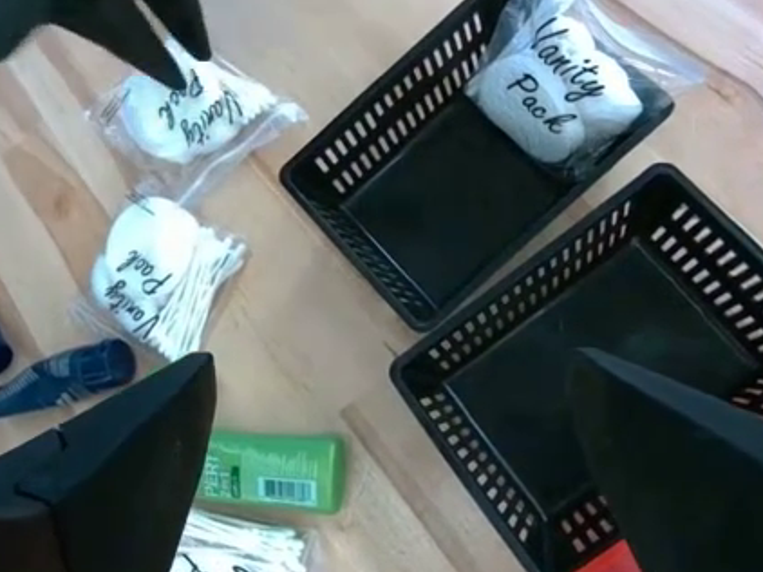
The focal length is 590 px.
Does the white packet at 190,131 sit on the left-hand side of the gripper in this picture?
yep
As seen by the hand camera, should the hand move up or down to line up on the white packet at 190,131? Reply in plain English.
Up.
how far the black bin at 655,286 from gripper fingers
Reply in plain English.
About 23.2 centimeters.
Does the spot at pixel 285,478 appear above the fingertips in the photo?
Nope.
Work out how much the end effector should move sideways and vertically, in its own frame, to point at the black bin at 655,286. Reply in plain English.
You'd move 14.1 centimeters right and 4.9 centimeters down.
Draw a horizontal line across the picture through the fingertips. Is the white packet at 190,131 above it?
Yep.
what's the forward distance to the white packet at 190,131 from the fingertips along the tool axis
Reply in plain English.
Roughly 27.5 centimeters ahead of the tips.
